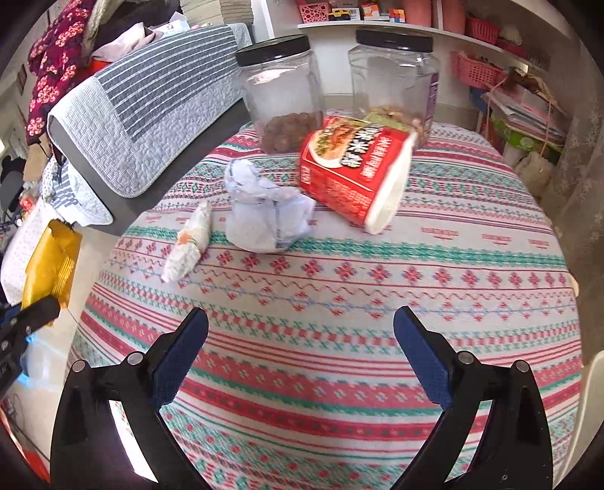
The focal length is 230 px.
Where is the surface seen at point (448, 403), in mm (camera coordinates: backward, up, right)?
(-51, -51, 47)

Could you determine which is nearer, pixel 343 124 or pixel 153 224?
pixel 343 124

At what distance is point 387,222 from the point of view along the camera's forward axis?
20.5 centimetres

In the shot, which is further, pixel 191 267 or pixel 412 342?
pixel 191 267

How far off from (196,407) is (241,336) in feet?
0.244

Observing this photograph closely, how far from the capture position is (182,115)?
18.68 inches

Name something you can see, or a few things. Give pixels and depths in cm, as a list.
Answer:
- small white wrapper [189, 241]: 20.6 cm
- tipped red noodle cup [355, 173]: 16.9 cm
- crumpled paper [264, 211]: 19.6 cm

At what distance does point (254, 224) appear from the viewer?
7.62 inches

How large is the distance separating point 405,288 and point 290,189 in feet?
0.403

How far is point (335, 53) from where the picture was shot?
0.712 metres

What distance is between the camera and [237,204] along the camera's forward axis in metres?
0.203

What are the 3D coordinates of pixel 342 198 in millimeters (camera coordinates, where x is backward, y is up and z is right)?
(-179, 37, 31)

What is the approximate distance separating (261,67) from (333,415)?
0.330 metres

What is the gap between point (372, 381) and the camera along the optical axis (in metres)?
0.138

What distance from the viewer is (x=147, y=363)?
6.1cm

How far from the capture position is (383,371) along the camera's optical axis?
5.52 inches

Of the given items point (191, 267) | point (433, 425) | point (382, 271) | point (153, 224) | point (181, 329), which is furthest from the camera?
point (153, 224)

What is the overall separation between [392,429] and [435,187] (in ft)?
0.797
